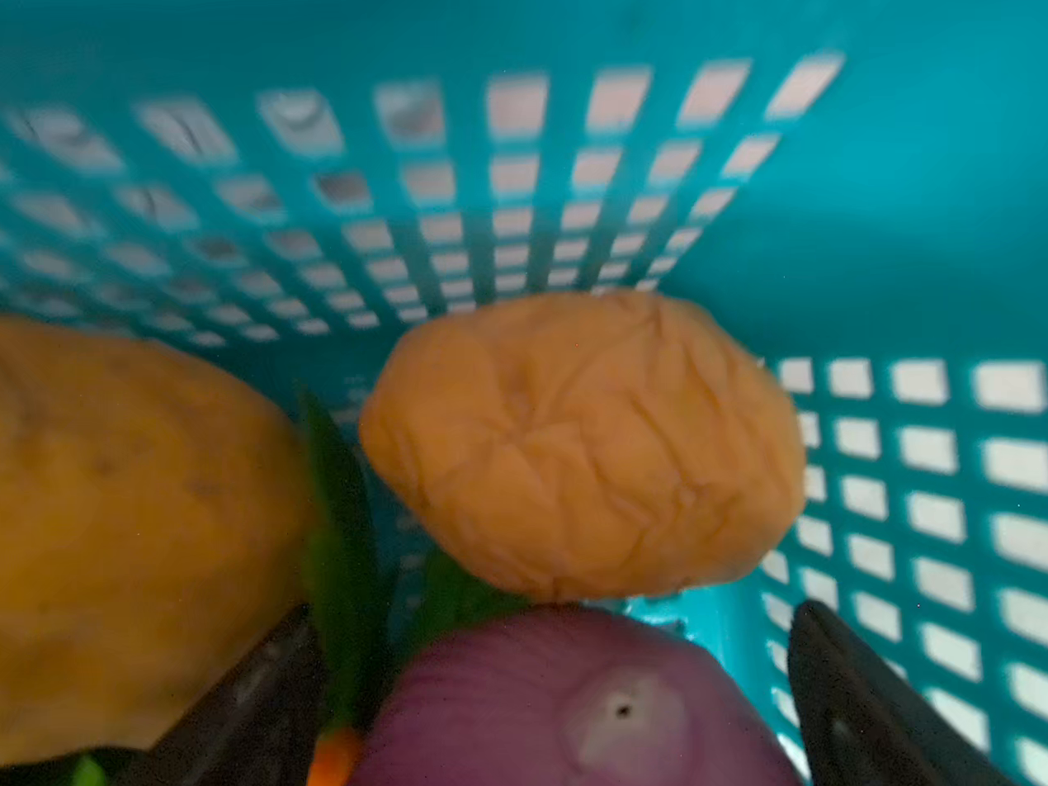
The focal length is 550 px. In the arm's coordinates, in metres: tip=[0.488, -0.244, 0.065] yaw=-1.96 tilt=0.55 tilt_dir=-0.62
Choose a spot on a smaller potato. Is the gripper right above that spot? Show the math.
Smaller potato: at (582, 436)
Going straight down, the gripper lands at: (552, 642)
Error right in the picture ≈ 0.002 m
Error up in the picture ≈ 0.033 m
Picture right, in the arm's axes = (cos(yaw), sin(yaw)) = (cos(-1.96), sin(-1.96)) = (-0.379, -0.925)
Picture up, in the arm's axes = (-sin(yaw), cos(yaw)) = (0.925, -0.379)
Move = error right × picture right + error up × picture up = 0.002 × (-0.379, -0.925) + 0.033 × (0.925, -0.379) = (0.030, -0.014) m
Target = tip + move = (0.488, -0.244) + (0.030, -0.014) = (0.518, -0.258) m
Length of the move = √(0.030² + (-0.014)²) = 0.033 m
Lined up (within 0.02 m)? 0.033 ≥ 0.02, so no
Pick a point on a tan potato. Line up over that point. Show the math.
Tan potato: at (37, 514)
Going straight down, the gripper lands at: (552, 642)
Error right in the picture ≈ -0.068 m
Error up in the picture ≈ 0.027 m
Picture right, in the arm's axes = (cos(yaw), sin(yaw)) = (cos(-1.96), sin(-1.96)) = (-0.379, -0.925)
Picture up, in the arm's axes = (-sin(yaw), cos(yaw)) = (0.925, -0.379)
Move = error right × picture right + error up × picture up = -0.068 × (-0.379, -0.925) + 0.027 × (0.925, -0.379) = (0.051, 0.053) m
Target = tip + move = (0.488, -0.244) + (0.051, 0.053) = (0.539, -0.191) m
Length of the move = √(0.051² + 0.053²) = 0.074 m
Already lined up (within 0.02 m)? 0.074 ≥ 0.02, so no
